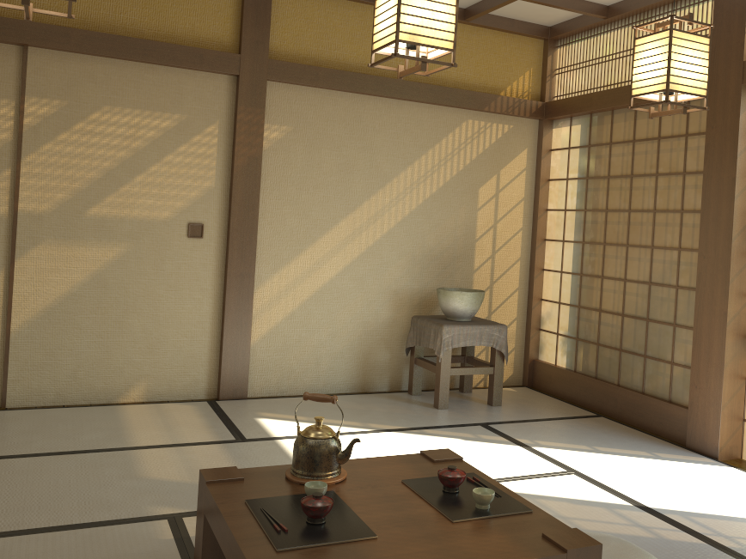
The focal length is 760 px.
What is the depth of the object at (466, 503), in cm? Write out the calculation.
Endpoints: (402, 480), (531, 511)
Physical span ~ 45.9 cm
Span in pixels = sqrt((531 - 402)**2 + (511 - 480)**2) = 133 px
Depth = focal length * physical span / span in pixels = 760 * 45.9 / 133 = 262.3 cm
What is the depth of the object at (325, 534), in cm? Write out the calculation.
Endpoints: (246, 500), (376, 537)
Physical span ~ 41.7 cm
Span in pixels = sqrt((376 - 246)**2 + (537 - 500)**2) = 135 px
Depth = focal length * physical span / span in pixels = 760 * 41.7 / 135 = 234.8 cm
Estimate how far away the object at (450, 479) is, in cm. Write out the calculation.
Endpoints: (437, 475), (466, 475)
Physical span ~ 10.0 cm
Span in pixels = 466 - 437 = 29 px
Depth = focal length * physical span / span in pixels = 760 * 10.0 / 29 = 262.1 cm
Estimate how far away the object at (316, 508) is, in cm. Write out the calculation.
Endpoints: (300, 503), (333, 503)
Physical span ~ 9.8 cm
Span in pixels = 333 - 300 = 33 px
Depth = focal length * physical span / span in pixels = 760 * 9.8 / 33 = 225.7 cm
